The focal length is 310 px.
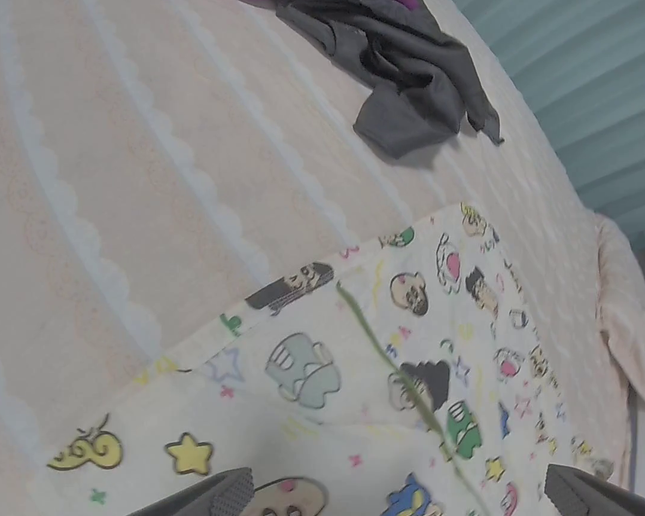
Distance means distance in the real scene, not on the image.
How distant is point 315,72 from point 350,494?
1.177 ft

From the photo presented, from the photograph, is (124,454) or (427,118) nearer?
(124,454)

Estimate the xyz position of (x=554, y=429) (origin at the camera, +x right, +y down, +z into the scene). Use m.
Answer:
(0.287, 0.209, 0.276)

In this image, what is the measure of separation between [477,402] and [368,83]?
1.173 ft

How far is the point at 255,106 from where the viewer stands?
249 millimetres

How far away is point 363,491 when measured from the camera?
0.465 ft

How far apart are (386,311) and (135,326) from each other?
0.16m

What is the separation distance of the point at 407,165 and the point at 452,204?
6.5cm

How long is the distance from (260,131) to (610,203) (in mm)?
1632

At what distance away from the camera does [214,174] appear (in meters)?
0.21

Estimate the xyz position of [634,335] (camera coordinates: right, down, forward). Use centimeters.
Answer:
(74.5, 15.5, 49.1)

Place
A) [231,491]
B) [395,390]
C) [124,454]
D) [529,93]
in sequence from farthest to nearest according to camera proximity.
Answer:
[529,93], [395,390], [124,454], [231,491]

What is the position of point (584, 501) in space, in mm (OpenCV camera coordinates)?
(63, 59, 43)

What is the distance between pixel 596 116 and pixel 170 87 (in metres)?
1.53

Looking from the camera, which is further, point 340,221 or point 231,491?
point 340,221

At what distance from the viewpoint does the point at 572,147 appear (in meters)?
1.09

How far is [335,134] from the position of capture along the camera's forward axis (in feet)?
0.93

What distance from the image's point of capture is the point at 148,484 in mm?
113

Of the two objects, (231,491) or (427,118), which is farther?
(427,118)

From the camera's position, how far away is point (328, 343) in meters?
0.20

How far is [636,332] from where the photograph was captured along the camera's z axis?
0.49 metres

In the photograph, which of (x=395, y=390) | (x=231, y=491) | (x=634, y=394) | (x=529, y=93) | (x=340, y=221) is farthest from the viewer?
(x=529, y=93)

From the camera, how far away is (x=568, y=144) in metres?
1.10
